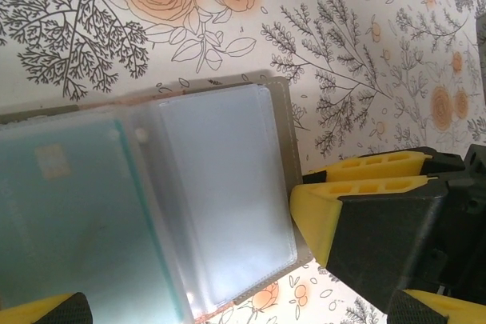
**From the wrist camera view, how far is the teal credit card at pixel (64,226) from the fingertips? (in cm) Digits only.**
6.5

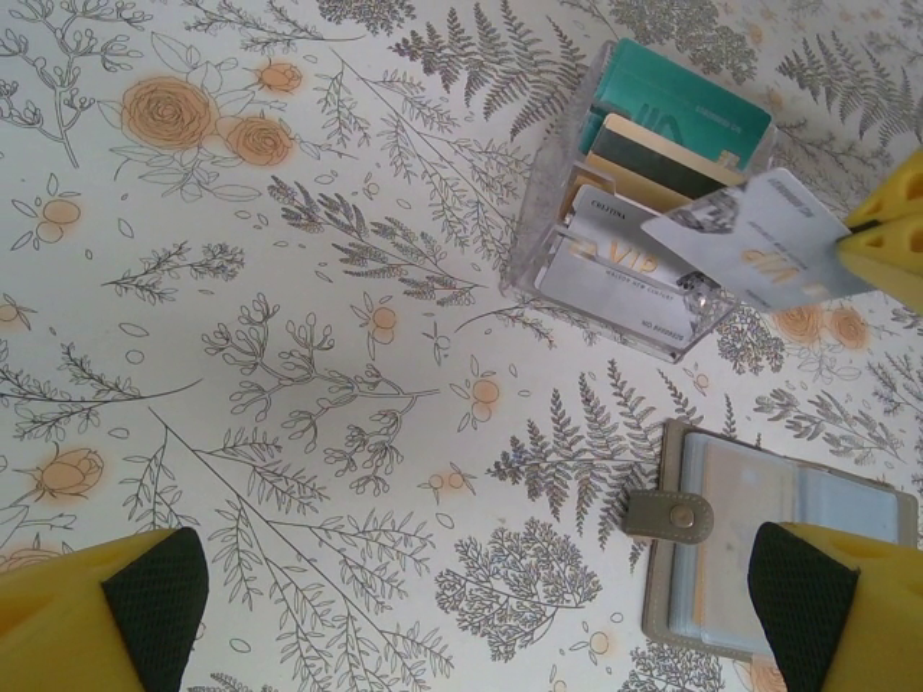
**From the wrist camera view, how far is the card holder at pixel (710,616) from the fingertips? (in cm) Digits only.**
21.1

